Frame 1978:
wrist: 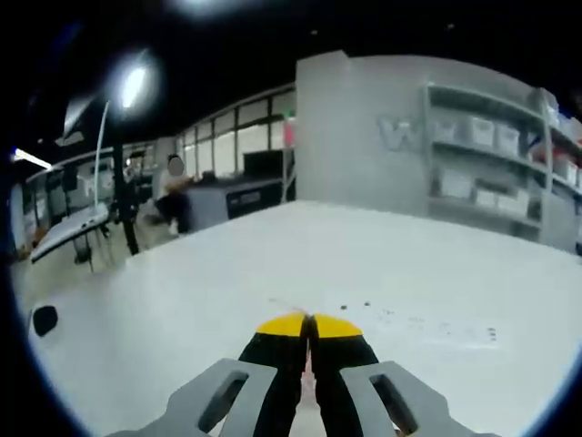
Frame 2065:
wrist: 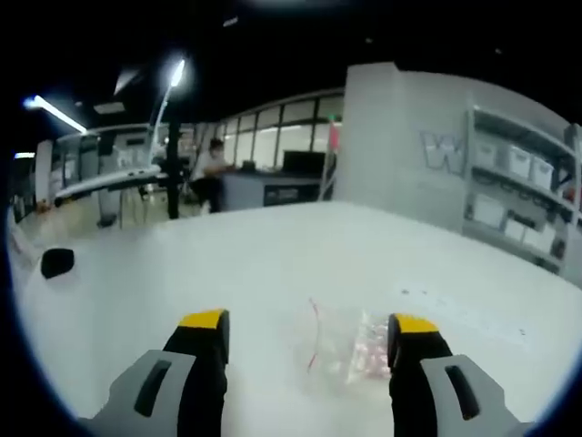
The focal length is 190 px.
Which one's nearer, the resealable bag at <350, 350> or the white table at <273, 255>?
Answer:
resealable bag
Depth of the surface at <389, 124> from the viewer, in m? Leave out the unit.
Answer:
2.08
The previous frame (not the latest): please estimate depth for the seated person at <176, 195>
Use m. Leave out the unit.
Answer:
2.07
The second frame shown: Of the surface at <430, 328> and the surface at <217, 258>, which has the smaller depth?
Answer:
surface at <430, 328>
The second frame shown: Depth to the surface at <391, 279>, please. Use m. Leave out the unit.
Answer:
0.28
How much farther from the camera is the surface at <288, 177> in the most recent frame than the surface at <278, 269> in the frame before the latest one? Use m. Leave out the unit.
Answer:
1.83
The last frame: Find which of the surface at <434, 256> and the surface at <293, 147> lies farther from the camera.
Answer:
surface at <293, 147>
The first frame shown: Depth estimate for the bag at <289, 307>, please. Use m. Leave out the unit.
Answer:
0.25
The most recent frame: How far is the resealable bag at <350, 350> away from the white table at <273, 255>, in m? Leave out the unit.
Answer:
0.21
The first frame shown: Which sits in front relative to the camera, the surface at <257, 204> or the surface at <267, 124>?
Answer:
surface at <257, 204>
